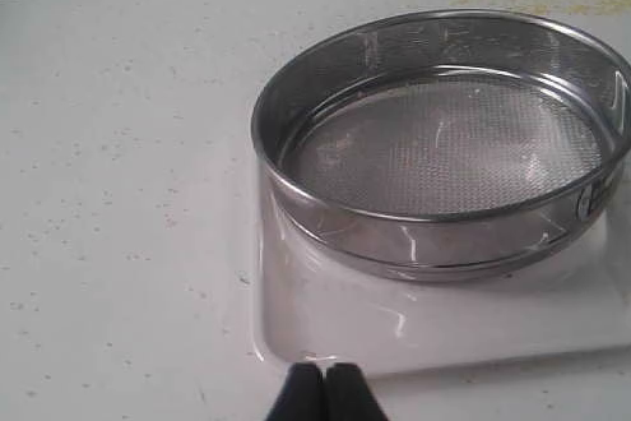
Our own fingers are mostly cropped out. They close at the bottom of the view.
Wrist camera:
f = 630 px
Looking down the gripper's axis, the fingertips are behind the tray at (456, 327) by 0.164 m.
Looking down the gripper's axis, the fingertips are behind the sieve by 0.293 m.
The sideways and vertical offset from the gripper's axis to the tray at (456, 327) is 0.066 m right and 0.070 m down.
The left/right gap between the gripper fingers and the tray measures 0.066 m right.
